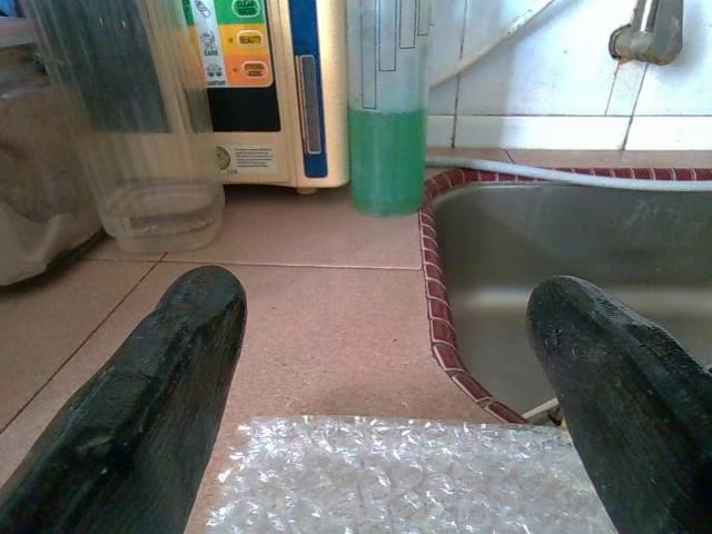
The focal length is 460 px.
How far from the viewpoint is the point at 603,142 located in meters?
0.506

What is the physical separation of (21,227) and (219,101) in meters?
0.155

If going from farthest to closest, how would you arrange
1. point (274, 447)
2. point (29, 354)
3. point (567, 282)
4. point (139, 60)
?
point (139, 60)
point (29, 354)
point (274, 447)
point (567, 282)

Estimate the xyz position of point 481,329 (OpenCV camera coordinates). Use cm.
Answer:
(12.7, 6.6, 47.1)

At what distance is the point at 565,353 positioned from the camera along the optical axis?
8.7 cm

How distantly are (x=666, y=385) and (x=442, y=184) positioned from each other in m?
0.385

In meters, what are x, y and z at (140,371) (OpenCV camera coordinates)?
(-0.032, 0.015, 0.064)

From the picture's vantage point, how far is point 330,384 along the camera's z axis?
0.688 ft

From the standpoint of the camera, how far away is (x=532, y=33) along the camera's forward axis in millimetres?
454

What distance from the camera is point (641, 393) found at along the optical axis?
0.066m

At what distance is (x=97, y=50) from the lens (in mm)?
261

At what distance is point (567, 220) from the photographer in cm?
46.1

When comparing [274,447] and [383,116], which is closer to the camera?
[274,447]

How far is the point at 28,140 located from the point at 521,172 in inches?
15.73

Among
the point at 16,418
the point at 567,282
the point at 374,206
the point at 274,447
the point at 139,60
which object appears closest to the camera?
the point at 567,282

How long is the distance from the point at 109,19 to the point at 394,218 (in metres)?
0.227

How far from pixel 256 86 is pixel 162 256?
0.460 ft

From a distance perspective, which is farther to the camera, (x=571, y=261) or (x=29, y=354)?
(x=571, y=261)

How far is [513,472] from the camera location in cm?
14.9

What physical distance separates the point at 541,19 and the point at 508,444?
1.461ft

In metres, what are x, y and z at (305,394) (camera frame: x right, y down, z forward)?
(-0.025, 0.058, 0.204)

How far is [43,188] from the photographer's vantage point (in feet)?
0.877

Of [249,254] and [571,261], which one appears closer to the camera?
[249,254]
